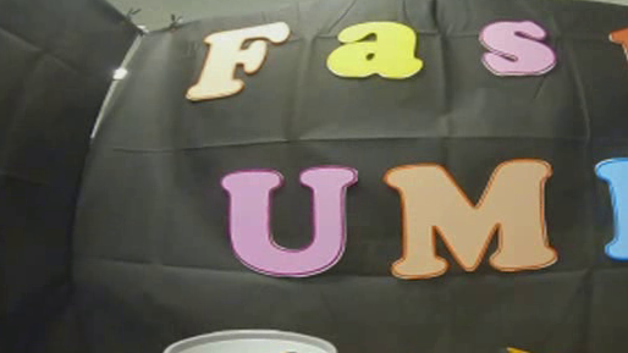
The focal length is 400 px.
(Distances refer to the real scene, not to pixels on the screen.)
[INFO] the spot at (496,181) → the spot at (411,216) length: 6.0 inches
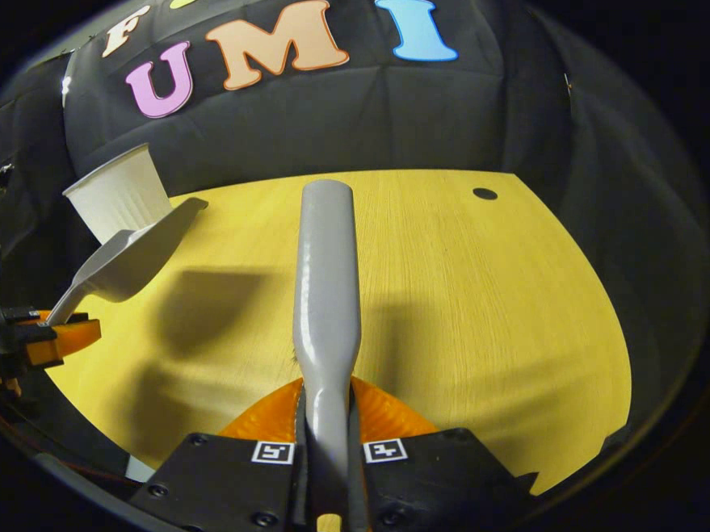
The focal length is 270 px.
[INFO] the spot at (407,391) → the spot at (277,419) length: 5.3 inches
